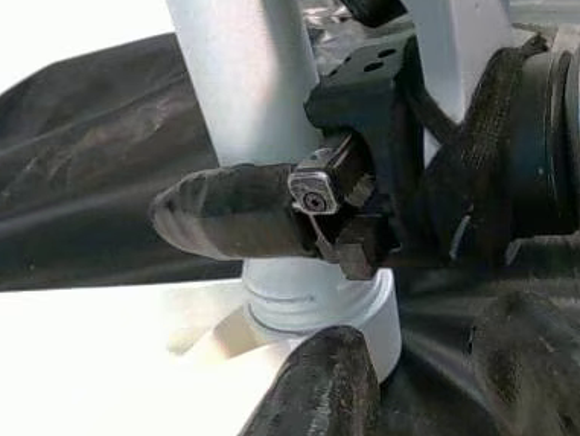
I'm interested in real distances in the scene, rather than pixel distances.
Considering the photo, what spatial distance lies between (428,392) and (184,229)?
109 millimetres

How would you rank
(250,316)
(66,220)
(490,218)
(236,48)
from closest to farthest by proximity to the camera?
(490,218) → (236,48) → (250,316) → (66,220)

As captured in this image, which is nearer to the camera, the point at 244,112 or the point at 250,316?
the point at 244,112

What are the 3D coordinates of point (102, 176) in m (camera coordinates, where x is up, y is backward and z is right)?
(0.026, -0.423, -0.119)

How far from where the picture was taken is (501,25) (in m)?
0.145

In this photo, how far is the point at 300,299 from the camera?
0.685 feet

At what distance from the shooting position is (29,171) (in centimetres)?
44.3

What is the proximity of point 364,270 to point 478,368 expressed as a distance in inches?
2.37

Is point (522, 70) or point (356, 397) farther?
point (522, 70)

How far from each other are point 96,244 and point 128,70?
0.251 m

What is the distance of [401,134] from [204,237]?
0.212ft

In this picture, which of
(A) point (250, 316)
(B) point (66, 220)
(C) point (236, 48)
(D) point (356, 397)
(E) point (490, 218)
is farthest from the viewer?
(B) point (66, 220)

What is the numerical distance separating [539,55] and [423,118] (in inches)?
1.21

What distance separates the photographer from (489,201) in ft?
0.446

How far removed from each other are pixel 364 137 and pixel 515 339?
8.1 centimetres

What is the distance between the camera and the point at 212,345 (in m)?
0.228

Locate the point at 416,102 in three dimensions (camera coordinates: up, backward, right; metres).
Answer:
(0.027, -0.148, 0.030)

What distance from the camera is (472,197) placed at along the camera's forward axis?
135 millimetres

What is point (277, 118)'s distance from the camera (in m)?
0.177

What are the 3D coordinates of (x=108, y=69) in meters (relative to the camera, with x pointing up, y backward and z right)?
(0.126, -0.569, -0.154)

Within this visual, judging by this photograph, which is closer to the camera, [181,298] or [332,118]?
[332,118]

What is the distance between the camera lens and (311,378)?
7.6cm

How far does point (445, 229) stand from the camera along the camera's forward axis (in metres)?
0.143
